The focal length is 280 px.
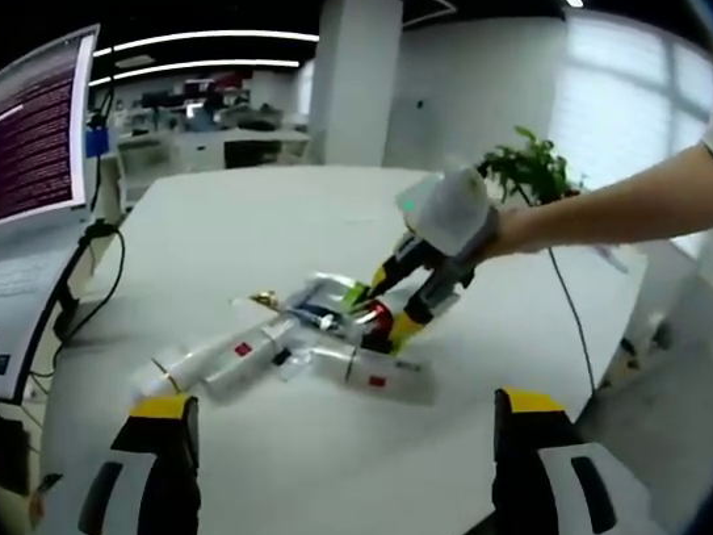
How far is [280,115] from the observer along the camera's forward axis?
333.5 centimetres

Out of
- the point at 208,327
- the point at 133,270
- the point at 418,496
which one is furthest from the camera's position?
the point at 133,270

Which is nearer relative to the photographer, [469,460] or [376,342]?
[469,460]

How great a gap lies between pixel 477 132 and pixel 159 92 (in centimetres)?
549.5

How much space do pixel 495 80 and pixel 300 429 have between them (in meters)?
3.243

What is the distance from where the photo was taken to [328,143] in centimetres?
278.3

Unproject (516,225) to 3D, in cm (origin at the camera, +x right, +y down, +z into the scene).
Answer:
(15.2, -3.9, 23.1)

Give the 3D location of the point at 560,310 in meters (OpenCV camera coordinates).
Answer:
(0.393, 0.083, 0.429)

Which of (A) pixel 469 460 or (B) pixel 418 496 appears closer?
(B) pixel 418 496

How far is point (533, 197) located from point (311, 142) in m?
1.458

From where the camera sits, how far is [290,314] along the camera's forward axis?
31.8 centimetres

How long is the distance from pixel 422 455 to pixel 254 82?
6665mm

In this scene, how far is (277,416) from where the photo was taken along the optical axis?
224 mm

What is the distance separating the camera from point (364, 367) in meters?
0.259

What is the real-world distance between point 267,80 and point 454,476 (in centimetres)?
673.1

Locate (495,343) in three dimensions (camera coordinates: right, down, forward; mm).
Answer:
(194, 105, 344)

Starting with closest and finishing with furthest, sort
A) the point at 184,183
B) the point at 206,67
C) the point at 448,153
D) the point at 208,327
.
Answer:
the point at 208,327
the point at 184,183
the point at 448,153
the point at 206,67

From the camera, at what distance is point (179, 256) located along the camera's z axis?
16.50 inches

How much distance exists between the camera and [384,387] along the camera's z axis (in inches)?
10.62

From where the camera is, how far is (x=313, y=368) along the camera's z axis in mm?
280

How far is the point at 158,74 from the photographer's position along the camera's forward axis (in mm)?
3569

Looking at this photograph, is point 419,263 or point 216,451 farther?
point 419,263

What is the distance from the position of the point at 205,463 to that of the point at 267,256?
346mm
